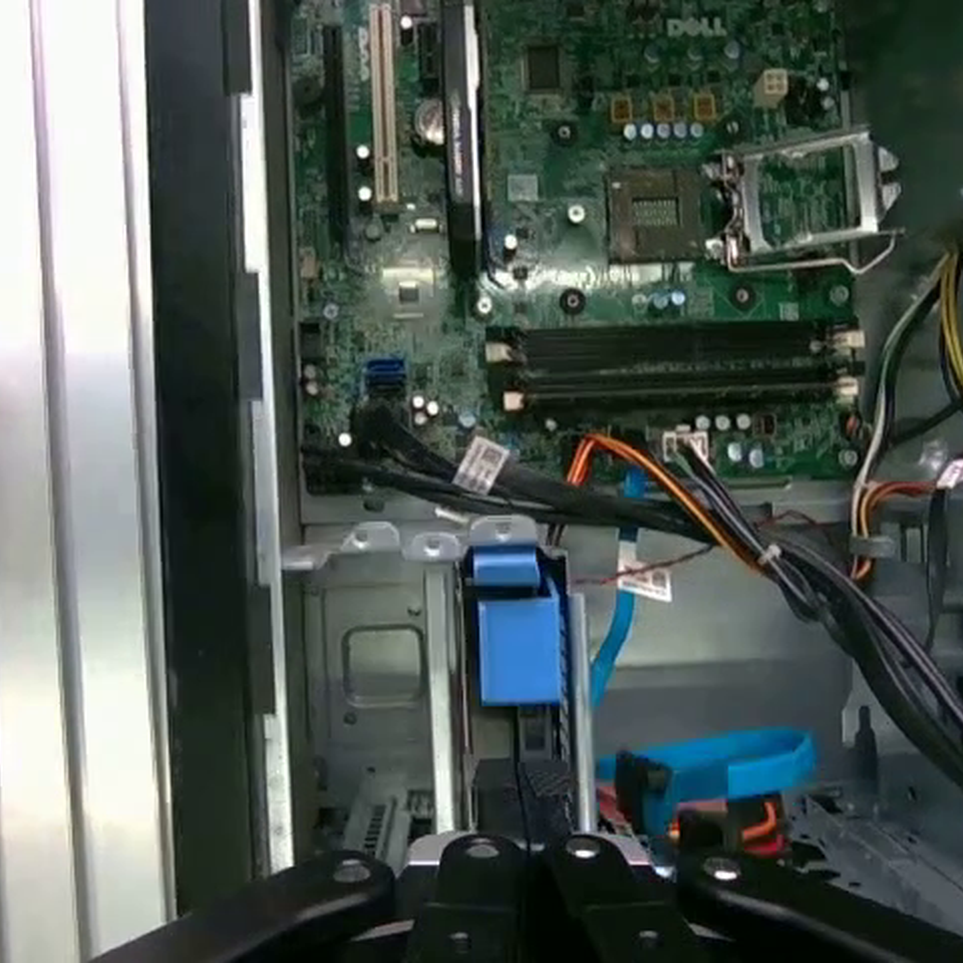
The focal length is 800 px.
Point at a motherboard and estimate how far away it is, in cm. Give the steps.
Position in the image: (526, 175)
Edge pixels: (297, 241), (811, 241)
Apparent size = 811 - 297 = 514 px
True size ~ 22.0 cm
Distance from the camera = focal length * true size / apparent size = 800 * 22.0 / 514 = 34.2 cm
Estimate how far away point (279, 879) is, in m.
0.103
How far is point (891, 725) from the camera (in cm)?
30.6
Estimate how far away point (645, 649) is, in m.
0.366
